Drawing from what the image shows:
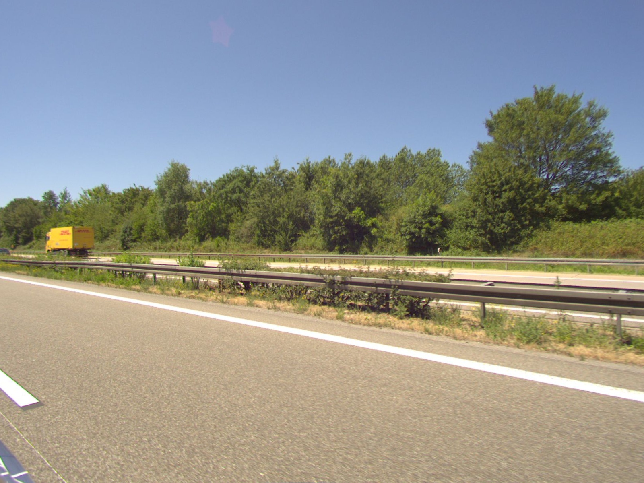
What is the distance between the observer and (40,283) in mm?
16392

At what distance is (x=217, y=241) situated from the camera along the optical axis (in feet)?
164

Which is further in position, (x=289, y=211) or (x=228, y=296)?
(x=289, y=211)

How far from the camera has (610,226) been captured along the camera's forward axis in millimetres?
27052

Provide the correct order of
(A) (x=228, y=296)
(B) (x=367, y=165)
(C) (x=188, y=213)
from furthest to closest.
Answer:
(C) (x=188, y=213)
(B) (x=367, y=165)
(A) (x=228, y=296)

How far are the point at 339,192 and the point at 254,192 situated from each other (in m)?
18.9

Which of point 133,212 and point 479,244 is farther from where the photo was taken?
point 133,212

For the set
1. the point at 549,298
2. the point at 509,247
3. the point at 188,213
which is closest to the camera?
the point at 549,298

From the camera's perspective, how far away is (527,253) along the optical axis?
2762 cm

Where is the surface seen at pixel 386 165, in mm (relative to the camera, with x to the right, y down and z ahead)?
(6811, -7881, 42973)

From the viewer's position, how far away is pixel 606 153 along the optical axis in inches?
1235

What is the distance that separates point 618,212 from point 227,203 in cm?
3978

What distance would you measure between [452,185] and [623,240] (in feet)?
56.7

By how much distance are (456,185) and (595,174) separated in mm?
13685

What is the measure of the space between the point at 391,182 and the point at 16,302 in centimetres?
3622

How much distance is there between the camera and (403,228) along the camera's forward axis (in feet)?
109

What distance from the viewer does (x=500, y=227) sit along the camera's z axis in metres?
29.0

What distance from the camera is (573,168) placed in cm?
3063

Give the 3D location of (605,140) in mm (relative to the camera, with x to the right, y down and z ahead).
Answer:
(19759, -6863, 28893)

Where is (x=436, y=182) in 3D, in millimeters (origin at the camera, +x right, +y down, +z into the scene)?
(10400, -5231, 36982)

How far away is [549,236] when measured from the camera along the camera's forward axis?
27.7m

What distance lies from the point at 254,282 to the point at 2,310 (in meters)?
6.02
